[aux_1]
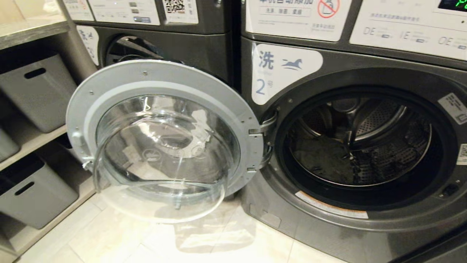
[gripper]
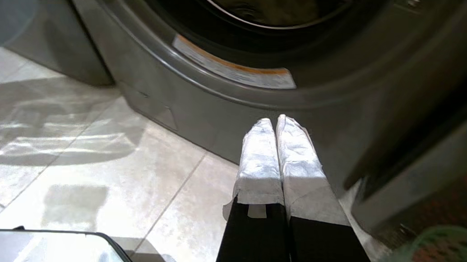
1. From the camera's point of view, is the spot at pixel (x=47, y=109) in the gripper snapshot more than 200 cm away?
No.
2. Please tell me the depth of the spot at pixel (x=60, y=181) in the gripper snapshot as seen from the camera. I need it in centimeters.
77.8 cm.
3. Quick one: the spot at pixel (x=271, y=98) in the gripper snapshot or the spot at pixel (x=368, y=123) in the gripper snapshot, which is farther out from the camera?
The spot at pixel (x=271, y=98) in the gripper snapshot.
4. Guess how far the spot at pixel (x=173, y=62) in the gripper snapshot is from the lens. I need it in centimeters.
57.0 cm.
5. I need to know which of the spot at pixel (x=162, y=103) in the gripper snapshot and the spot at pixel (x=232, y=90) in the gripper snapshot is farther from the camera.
The spot at pixel (x=162, y=103) in the gripper snapshot.
